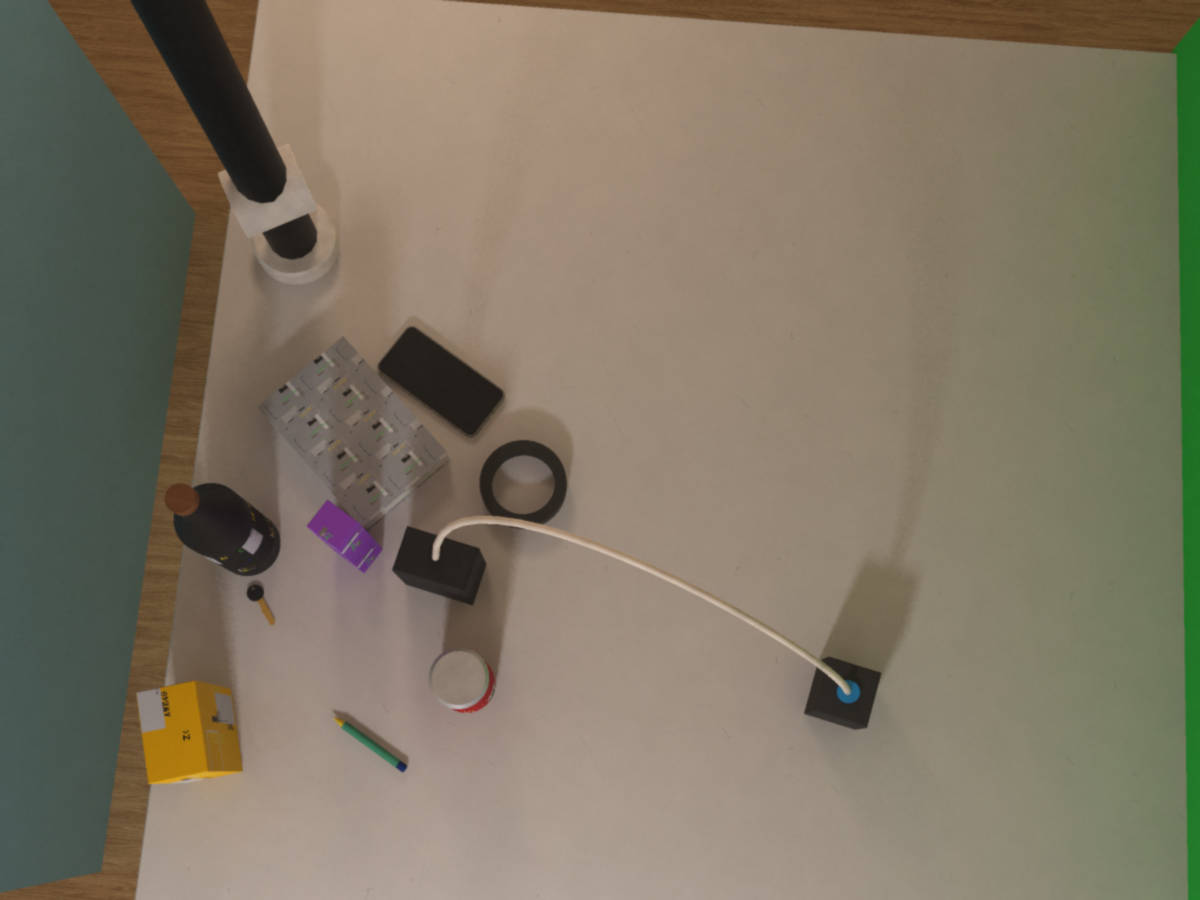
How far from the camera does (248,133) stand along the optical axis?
1.476 meters

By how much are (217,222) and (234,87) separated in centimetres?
137.5

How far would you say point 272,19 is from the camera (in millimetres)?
1871

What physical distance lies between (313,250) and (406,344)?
0.161 meters

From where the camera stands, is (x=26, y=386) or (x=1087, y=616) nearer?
(x=1087, y=616)

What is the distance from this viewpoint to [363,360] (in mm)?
1738

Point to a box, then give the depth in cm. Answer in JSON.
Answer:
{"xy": [188, 732], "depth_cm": 151.9}

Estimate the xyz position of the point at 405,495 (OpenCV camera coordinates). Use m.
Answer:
(-0.233, 0.054, 1.733)

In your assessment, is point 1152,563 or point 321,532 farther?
point 1152,563

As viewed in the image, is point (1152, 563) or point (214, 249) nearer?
point (1152, 563)

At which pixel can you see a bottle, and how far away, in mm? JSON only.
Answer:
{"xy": [223, 527], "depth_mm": 1513}

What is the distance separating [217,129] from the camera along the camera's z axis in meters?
1.451

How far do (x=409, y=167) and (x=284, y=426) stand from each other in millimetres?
372

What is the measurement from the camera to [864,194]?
182.8cm

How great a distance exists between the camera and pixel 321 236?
1.771 meters

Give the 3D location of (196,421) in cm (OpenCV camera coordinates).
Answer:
(-73.8, -5.2, 264.8)

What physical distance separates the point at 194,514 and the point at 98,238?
3.130 feet

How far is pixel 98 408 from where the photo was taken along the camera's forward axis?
2296mm

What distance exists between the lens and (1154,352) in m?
1.786
